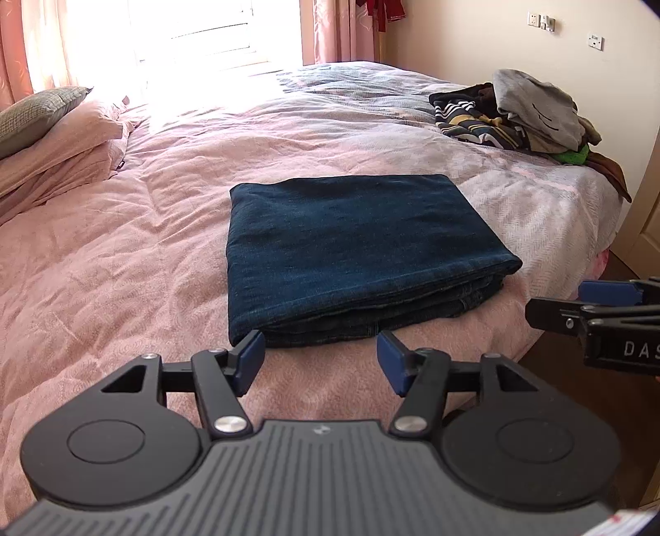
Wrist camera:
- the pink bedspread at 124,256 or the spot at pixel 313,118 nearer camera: The pink bedspread at 124,256
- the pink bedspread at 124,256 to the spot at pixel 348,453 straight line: 40.9 cm
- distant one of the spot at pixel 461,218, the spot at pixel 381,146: The spot at pixel 381,146
